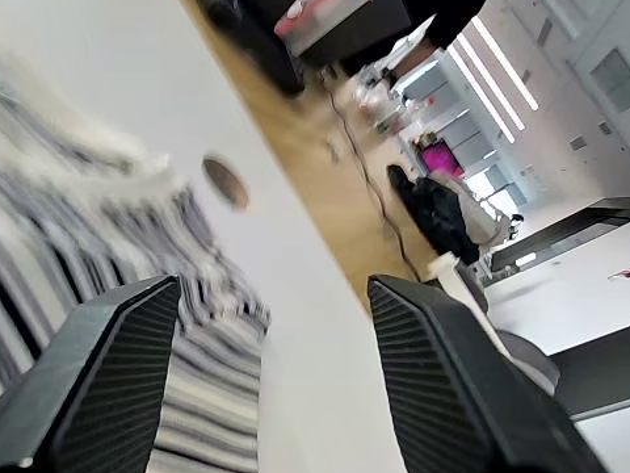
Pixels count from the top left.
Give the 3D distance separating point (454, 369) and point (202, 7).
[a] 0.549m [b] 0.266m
[a] 0.549m
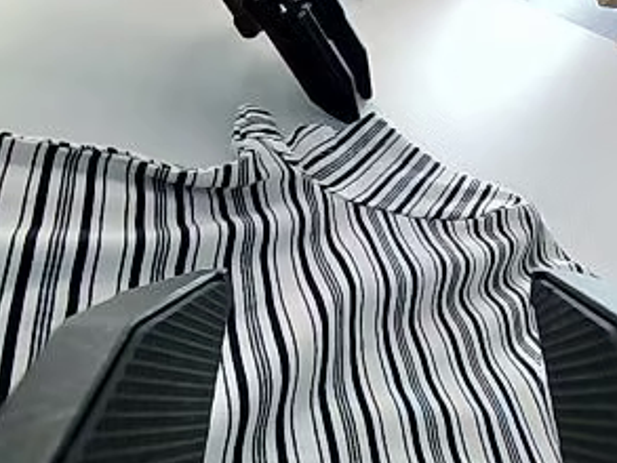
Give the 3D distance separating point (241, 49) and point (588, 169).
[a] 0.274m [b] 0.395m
[a] 0.274m
